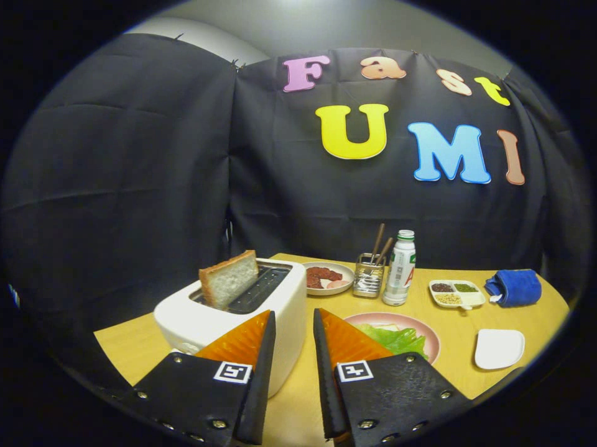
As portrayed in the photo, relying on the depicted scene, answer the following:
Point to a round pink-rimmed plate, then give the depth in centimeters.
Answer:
(433, 340), 23.2 centimeters

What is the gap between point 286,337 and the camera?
0.639 ft

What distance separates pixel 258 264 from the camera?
12.32 inches

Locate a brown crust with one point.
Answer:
(228,278)

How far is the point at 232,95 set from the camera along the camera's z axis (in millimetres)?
940

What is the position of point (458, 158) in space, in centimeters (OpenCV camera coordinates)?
(66.9, -32.4, 61.8)

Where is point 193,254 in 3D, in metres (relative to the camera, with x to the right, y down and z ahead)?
(-0.483, 0.157, 0.835)

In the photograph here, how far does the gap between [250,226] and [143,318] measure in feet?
2.44

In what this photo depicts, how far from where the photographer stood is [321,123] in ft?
2.75

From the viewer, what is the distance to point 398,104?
69.5 centimetres

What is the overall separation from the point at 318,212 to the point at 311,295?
18.15 inches

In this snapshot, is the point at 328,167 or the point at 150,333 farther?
the point at 328,167

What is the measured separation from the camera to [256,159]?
941mm

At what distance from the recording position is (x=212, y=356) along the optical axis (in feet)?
0.24

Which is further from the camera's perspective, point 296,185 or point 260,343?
point 296,185

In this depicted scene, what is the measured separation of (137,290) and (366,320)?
0.80 m

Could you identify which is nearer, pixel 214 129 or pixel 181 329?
pixel 181 329

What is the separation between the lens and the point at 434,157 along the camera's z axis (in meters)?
0.67

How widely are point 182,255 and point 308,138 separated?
82.8cm

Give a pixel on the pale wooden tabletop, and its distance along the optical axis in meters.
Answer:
[453,316], 0.309 meters

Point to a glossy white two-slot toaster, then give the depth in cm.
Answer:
[186, 323], 13.2 cm
